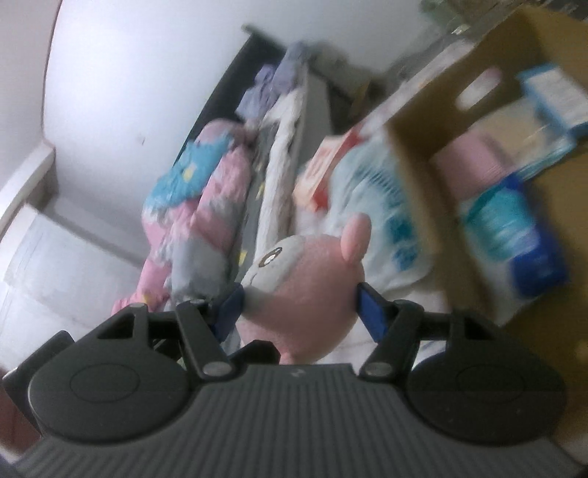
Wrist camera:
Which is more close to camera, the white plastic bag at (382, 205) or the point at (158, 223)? Looks like the white plastic bag at (382, 205).
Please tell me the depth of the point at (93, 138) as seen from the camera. About 2306 mm from the camera.
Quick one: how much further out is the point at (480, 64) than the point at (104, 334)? 195 mm.
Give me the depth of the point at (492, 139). About 282 mm from the camera.
